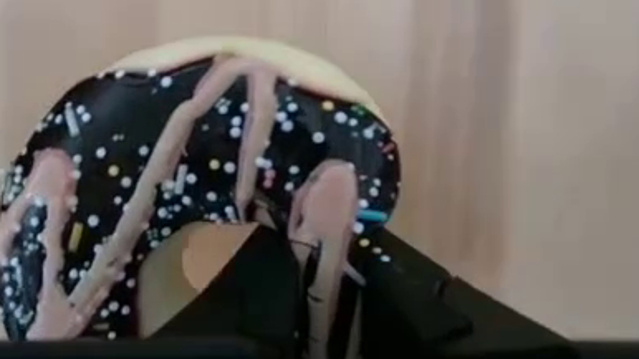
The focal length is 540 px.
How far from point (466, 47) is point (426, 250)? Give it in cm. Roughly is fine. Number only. 5
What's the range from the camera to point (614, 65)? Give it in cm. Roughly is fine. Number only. 13
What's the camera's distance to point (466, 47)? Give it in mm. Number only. 129
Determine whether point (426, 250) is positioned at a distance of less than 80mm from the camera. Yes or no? no
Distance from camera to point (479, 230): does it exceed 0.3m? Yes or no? no
